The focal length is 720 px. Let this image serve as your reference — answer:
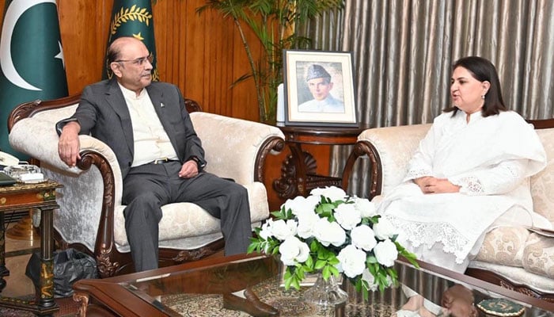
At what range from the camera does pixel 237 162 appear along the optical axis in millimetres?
3881

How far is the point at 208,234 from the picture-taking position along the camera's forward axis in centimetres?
364

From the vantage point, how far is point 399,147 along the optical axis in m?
3.92

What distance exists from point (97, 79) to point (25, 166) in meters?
2.03

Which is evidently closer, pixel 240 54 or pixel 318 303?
pixel 318 303

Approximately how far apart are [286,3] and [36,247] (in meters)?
2.49

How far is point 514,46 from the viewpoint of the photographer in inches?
177

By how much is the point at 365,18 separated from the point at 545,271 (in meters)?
2.88

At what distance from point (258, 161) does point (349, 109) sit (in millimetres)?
1005

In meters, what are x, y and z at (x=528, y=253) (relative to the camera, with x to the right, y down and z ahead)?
(1.05, 0.40, 3.00)

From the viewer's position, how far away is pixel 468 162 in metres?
3.59

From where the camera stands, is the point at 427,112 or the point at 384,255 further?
the point at 427,112

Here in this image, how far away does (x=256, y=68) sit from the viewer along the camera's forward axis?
599 cm

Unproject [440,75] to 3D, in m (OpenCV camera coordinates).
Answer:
(1.12, -0.57, 4.93)

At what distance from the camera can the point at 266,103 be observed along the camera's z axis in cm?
593

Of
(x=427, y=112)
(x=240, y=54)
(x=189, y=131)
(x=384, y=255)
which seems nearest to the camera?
(x=384, y=255)

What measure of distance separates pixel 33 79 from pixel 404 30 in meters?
2.53

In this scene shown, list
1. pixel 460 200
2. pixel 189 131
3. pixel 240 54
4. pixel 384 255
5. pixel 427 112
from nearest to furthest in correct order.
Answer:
pixel 384 255 < pixel 460 200 < pixel 189 131 < pixel 427 112 < pixel 240 54

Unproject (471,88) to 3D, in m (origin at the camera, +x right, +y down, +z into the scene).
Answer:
(0.99, -0.36, 3.67)

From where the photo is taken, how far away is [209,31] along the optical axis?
5.64 meters

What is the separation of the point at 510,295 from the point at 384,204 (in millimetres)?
1324

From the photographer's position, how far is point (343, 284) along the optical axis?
2.39 m

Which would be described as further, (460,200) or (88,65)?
(88,65)
